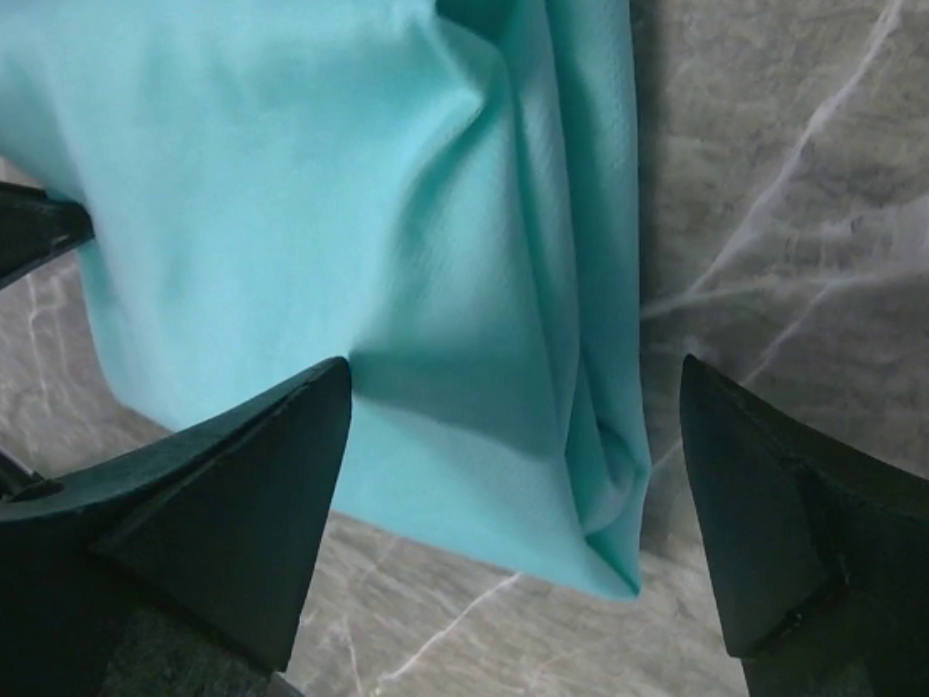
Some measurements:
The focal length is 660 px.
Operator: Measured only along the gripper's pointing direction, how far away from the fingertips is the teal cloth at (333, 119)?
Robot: ~31 mm.
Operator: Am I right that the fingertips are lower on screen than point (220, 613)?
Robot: No.
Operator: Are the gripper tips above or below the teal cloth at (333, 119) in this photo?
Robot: Below.
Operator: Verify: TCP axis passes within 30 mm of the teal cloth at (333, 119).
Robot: No.
